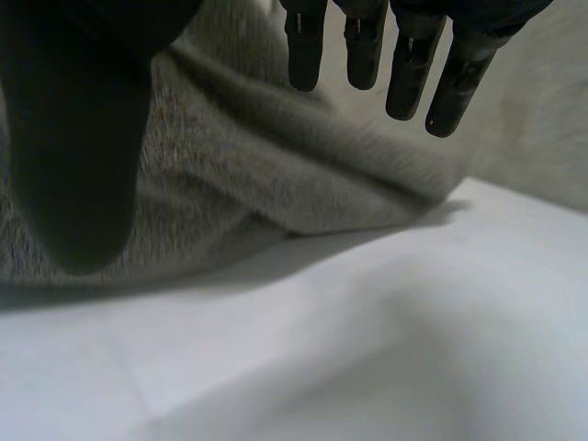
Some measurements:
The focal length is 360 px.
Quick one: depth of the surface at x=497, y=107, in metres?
approx. 0.522 m
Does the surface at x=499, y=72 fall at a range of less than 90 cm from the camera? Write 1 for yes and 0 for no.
1
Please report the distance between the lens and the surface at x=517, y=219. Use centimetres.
approx. 44.4 cm
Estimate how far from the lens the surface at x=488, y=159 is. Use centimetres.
approx. 54.4 cm
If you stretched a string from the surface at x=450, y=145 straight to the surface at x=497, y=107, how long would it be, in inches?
approx. 3.5 in
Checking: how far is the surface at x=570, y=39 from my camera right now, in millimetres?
approx. 444 mm
